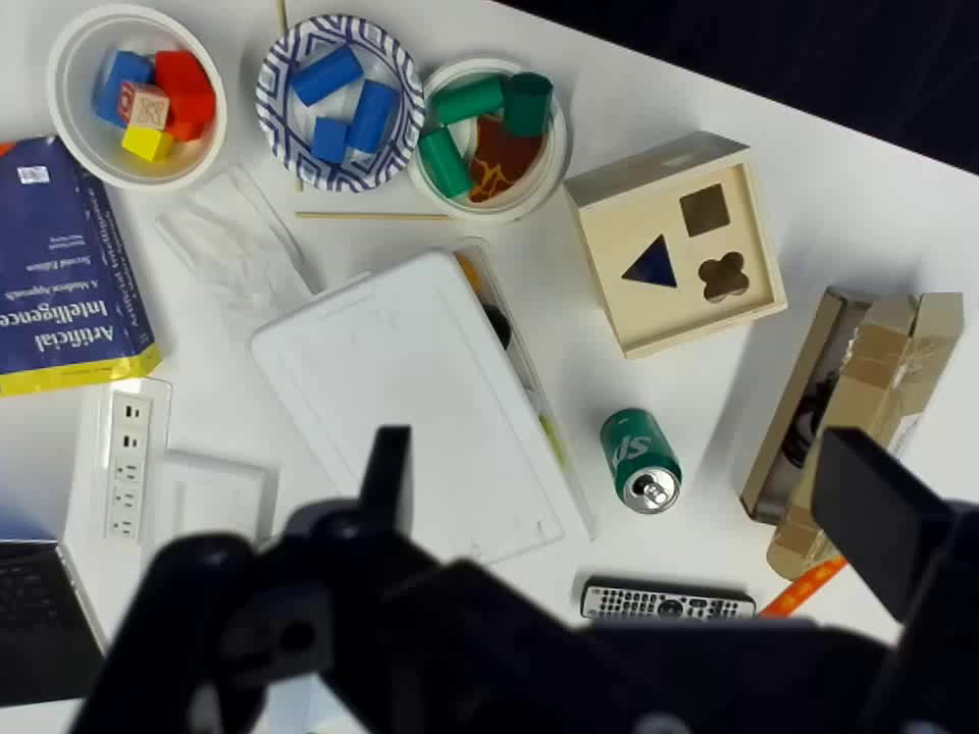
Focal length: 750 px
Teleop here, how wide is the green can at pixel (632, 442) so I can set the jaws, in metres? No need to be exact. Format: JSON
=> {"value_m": 0.07}
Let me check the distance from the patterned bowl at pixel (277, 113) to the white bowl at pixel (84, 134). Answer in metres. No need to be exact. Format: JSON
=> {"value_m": 0.17}
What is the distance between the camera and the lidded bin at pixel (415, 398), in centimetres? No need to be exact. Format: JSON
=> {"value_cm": 68}
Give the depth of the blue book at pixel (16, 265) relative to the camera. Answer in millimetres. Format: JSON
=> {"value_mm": 717}
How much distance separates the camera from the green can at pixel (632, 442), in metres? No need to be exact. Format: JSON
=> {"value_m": 0.75}
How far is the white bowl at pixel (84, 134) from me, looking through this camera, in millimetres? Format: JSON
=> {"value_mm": 676}
